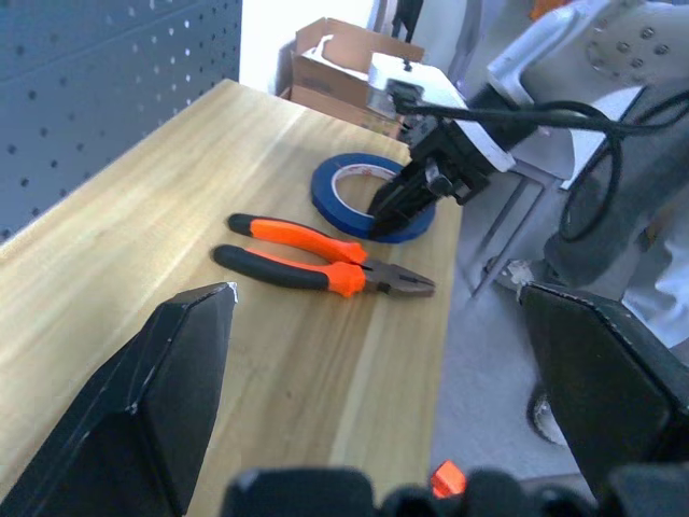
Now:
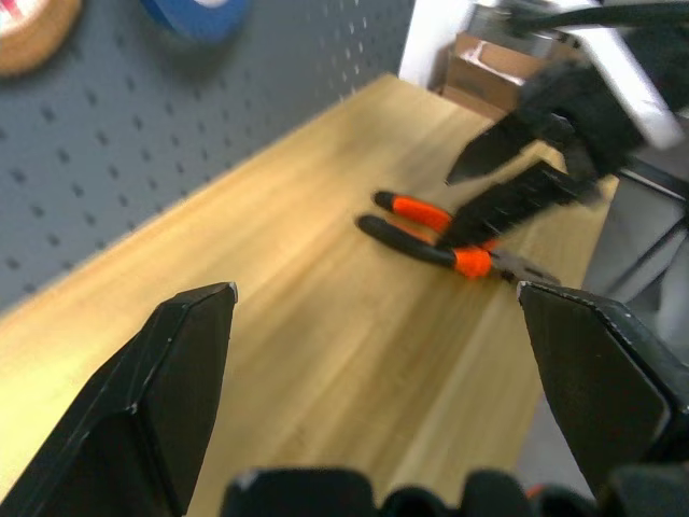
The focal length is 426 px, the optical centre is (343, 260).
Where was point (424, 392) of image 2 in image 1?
[319, 439]
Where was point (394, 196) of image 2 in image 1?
[250, 219]
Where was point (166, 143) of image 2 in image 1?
out of view
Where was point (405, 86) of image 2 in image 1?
[247, 92]
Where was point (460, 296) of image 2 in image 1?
[339, 318]
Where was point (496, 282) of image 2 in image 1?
[374, 296]
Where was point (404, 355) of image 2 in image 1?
[290, 401]
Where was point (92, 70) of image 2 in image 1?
out of view
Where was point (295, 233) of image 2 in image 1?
[139, 280]
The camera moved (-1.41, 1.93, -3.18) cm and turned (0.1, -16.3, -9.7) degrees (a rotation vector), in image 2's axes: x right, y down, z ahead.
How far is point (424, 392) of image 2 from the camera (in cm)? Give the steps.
Match in image 1: (319, 439)
Lens distortion: small
With the camera's turn undone = (319, 439) rotated by (-0.1, 16.3, 9.7) degrees = (410, 446)
Shift in y = 446 - 392 = 54 px
Pixels from centre = 446 - 260 = 186 px
Depth = (focal length * move down - pixels from centre * move ahead) / shift = (426 * 1.93 - 186 * (-3.18)) / 54 = (822.18 - (-591.48)) / 54 = 1413.66 / 54 = 26.2 cm
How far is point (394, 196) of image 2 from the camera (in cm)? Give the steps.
Match in image 1: (250, 219)
Lens distortion: small
With the camera's turn undone = (250, 219) rotated by (-0.1, 16.3, 9.7) degrees = (380, 216)
Shift in y = 216 - 196 = 20 px
Pixels from centre = 216 - 260 = -44 px
Depth = (focal length * move down - pixels from centre * move ahead) / shift = (426 * 1.93 - (-44) * (-3.18)) / 20 = (822.18 - 139.92) / 20 = 682.26 / 20 = 34.1 cm
